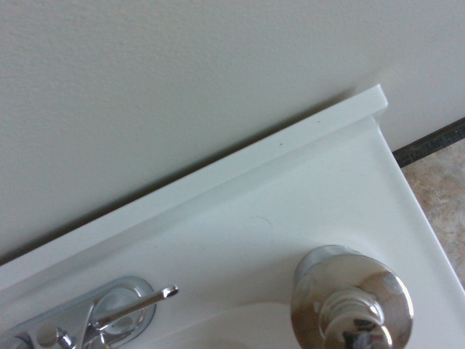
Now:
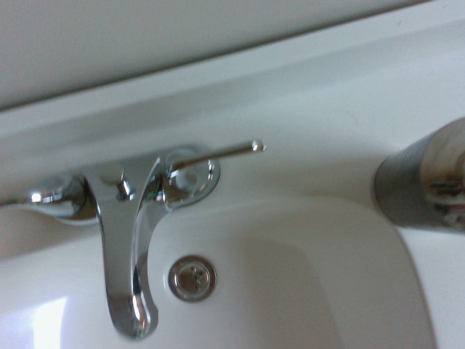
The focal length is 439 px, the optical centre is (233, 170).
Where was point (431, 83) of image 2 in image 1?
[329, 178]
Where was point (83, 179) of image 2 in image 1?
[27, 337]
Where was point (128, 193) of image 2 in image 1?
[71, 345]
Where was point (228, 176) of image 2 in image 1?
[164, 301]
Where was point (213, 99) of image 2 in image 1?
[133, 236]
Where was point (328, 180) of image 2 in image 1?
[256, 286]
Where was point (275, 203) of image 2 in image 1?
[212, 319]
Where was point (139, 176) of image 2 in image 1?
[77, 326]
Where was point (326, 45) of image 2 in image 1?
[216, 179]
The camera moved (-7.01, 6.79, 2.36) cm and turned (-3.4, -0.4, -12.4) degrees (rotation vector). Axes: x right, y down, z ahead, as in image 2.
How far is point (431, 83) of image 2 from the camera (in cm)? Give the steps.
In image 1: (329, 178)
Lens distortion: small
With the camera's turn undone = (329, 178) rotated by (3.4, 0.4, 12.4) degrees = (331, 173)
Parallax in x = 331 - 431 = -100 px
Pixels from centre = 331 - 233 = 98 px
Depth = (focal length × move right - pixels from centre × move ahead) / parallax = (439 × (-7.01) - 98 × 2.36) / (-100) = (-3077.39 - 231.28) / (-100) = -3308.67 / (-100) = 33.1 cm
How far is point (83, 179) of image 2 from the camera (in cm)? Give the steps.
In image 1: (27, 337)
Lens distortion: small
With the camera's turn undone = (27, 337) rotated by (3.4, 0.4, 12.4) degrees = (7, 261)
Parallax in y = 261 - 179 = 82 px
Pixels from centre = 261 - 170 = 91 px
Depth = (focal length × move down - pixels from centre × move ahead) / parallax = (439 × 6.79 - 91 × 2.36) / 82 = (2980.81 - 214.76) / 82 = 2766.05 / 82 = 33.7 cm
